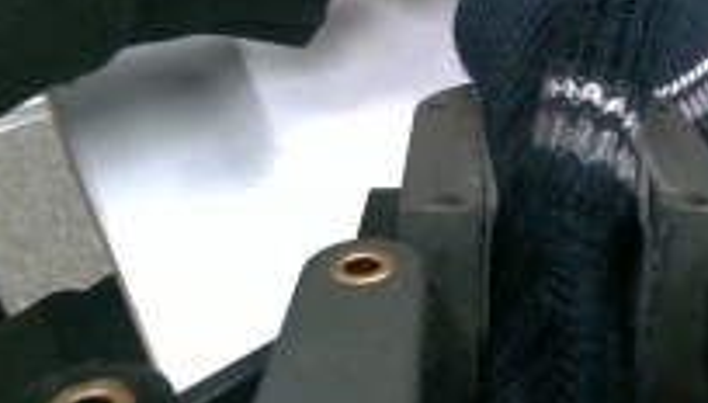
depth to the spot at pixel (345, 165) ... 21.0 centimetres
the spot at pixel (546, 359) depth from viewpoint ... 8.8 centimetres
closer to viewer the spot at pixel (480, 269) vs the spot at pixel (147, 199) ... the spot at pixel (480, 269)
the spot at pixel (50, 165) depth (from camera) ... 110.5 centimetres
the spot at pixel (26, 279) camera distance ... 100.9 centimetres
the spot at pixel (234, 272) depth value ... 19.4 centimetres
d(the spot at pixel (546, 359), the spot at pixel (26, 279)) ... 101.2 centimetres
